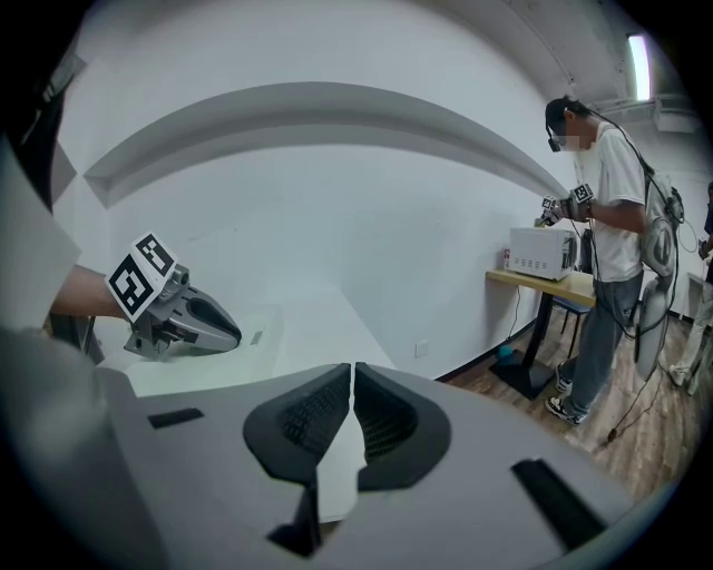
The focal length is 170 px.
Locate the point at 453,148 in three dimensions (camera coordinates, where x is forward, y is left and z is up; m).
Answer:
(0.677, -0.506, 0.708)

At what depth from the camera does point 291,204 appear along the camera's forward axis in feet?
1.832

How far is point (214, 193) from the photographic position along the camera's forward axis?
0.470 meters

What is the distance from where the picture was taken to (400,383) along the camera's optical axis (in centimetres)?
8.5

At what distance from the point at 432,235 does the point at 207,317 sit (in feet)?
2.733

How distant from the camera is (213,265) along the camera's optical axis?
1.714 ft

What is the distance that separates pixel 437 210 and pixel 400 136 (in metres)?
0.384

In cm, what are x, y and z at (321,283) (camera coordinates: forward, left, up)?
(64.8, 14.3, -0.3)

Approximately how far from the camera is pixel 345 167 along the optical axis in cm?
57.8

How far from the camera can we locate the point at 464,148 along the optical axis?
2.269 ft

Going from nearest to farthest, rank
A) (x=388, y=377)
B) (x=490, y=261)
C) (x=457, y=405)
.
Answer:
1. (x=457, y=405)
2. (x=388, y=377)
3. (x=490, y=261)

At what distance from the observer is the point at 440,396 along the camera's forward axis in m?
0.071

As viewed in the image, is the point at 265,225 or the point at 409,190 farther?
the point at 409,190

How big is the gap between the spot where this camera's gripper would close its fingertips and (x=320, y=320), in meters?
0.310

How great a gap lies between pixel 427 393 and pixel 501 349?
1620 mm

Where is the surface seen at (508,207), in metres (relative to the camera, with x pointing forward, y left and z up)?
(0.857, -1.017, 0.509)

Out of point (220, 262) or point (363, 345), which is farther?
point (220, 262)

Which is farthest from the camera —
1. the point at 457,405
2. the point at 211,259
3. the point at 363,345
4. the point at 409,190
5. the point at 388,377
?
the point at 409,190

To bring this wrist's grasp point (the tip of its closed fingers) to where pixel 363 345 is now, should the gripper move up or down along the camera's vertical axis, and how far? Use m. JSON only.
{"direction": "down", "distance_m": 0.059}

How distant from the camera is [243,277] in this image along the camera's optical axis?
564mm

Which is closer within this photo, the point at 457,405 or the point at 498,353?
the point at 457,405

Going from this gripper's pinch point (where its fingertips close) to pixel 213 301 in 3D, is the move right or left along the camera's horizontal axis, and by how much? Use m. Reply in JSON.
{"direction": "left", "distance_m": 0.226}

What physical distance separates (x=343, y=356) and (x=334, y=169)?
2.091 feet

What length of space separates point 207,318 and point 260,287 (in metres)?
0.412

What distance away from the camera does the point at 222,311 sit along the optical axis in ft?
0.725

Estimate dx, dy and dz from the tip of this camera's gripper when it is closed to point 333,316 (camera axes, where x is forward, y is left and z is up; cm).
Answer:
(31.0, 5.4, -3.3)

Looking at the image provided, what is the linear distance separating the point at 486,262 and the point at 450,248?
1.072 ft
